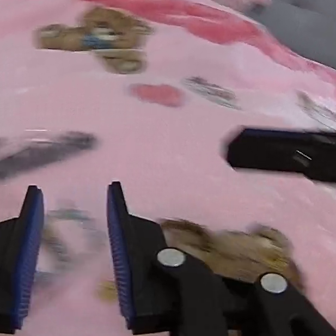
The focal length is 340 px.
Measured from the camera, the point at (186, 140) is 39.3 cm away.
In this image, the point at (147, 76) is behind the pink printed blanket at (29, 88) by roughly 13.9 cm.
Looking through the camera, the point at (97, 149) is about 33.0 cm away.
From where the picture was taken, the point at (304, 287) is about 28.3 cm away.
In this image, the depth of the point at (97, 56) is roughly 48.6 cm.
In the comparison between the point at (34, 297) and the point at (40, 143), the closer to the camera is the point at (34, 297).
